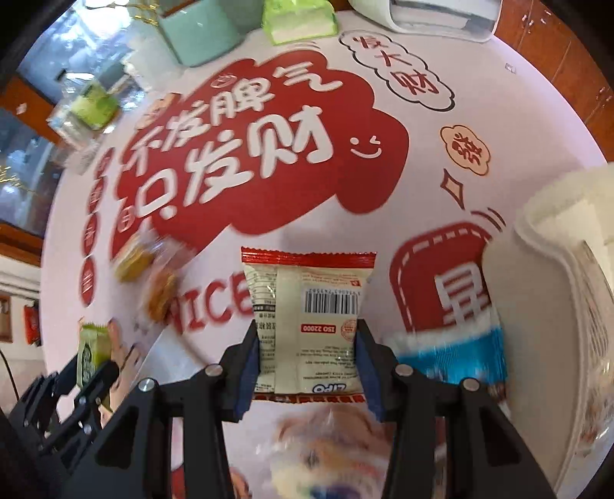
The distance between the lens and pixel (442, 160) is 151 millimetres.
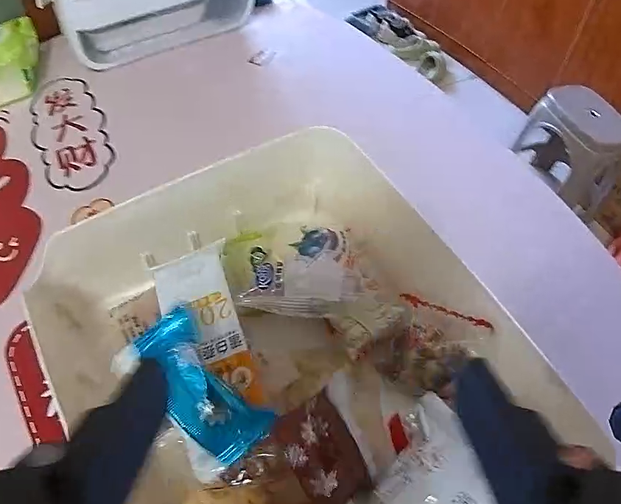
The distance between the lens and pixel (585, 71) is 1372 millimetres.
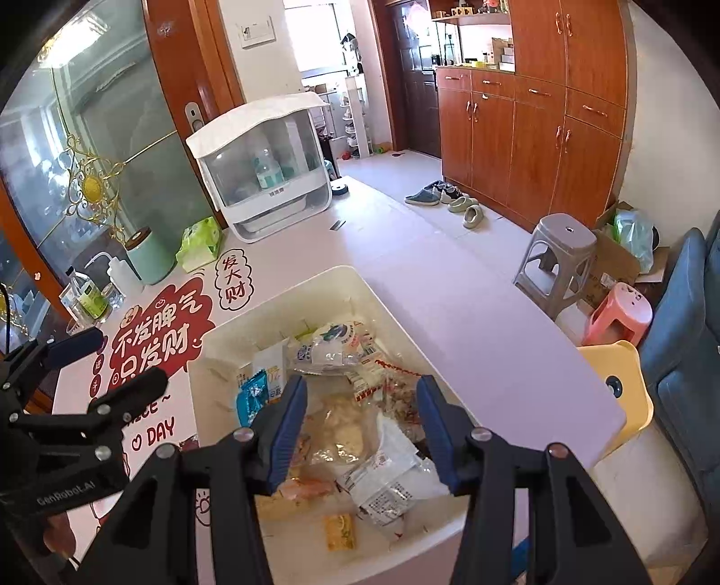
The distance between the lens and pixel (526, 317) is 349 millimetres.
